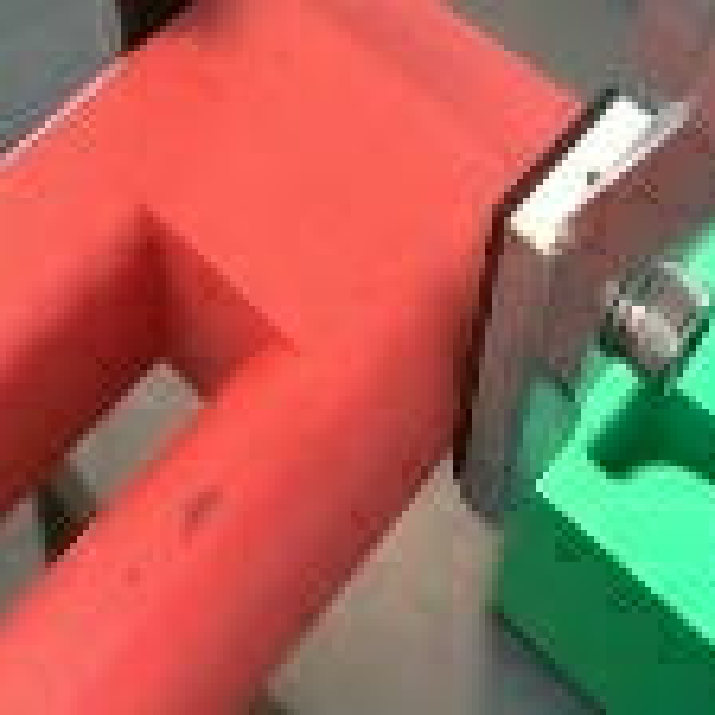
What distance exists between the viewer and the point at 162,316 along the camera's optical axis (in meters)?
0.140

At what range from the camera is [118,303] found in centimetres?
13.2

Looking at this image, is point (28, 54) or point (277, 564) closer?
point (277, 564)

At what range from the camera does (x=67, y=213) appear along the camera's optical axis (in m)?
0.130

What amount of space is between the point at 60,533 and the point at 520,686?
14.4 centimetres

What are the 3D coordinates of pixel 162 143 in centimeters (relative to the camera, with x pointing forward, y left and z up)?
(13.7, 2.7, 2.2)

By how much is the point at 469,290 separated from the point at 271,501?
0.115 feet

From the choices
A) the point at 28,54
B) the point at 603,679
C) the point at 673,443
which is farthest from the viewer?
the point at 28,54

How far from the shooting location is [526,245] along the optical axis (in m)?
0.112

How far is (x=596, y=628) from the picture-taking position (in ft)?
0.954

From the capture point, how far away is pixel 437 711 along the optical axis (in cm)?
30.1

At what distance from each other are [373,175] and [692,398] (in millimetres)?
204

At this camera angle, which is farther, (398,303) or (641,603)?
(641,603)

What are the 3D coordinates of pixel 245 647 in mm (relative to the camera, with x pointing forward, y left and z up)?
(112, 13, -25)

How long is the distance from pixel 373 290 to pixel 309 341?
0.033 feet

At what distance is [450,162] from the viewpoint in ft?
0.448

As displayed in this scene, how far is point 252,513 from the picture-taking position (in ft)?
0.366

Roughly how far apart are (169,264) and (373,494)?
0.120 feet

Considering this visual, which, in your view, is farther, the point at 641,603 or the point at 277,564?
the point at 641,603

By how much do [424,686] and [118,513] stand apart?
21.0cm

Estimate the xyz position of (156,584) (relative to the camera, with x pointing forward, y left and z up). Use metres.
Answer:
(0.106, 0.022, -0.018)

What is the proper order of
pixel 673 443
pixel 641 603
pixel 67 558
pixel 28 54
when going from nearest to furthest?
pixel 67 558 < pixel 641 603 < pixel 673 443 < pixel 28 54

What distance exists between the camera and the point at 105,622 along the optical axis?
0.339 feet
